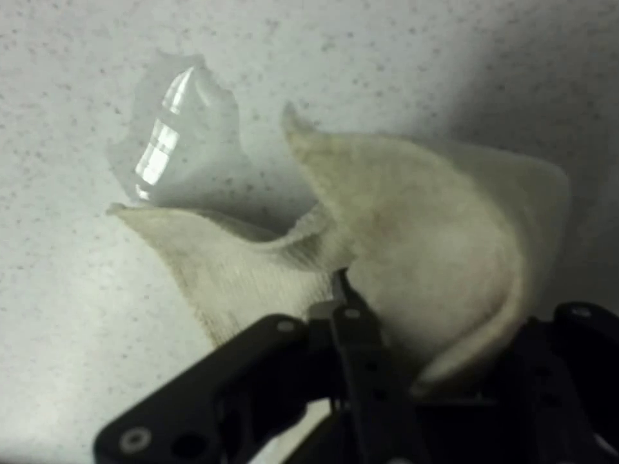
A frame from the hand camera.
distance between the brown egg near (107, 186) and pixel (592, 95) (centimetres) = Not in view
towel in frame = Yes
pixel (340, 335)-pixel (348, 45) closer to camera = pixel (340, 335)
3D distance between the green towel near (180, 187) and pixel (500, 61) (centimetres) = No green towel visible
